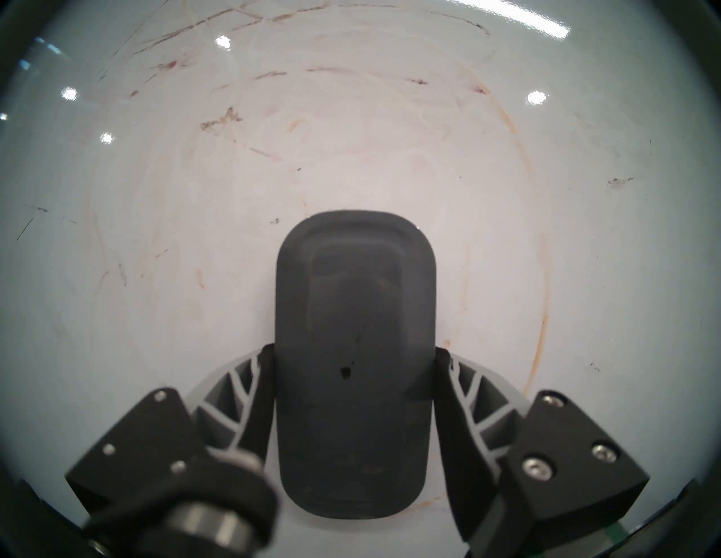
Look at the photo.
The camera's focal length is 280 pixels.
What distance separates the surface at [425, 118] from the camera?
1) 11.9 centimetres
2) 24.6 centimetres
1
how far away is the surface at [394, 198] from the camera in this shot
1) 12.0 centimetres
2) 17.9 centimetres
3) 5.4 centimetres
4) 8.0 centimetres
1
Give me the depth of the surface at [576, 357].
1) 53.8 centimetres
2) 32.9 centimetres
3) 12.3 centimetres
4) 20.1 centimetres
3
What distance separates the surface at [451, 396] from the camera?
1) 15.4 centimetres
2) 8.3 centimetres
2
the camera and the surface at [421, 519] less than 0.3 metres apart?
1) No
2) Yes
2
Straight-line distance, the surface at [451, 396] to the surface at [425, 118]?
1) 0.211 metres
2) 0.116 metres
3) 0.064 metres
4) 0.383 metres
2
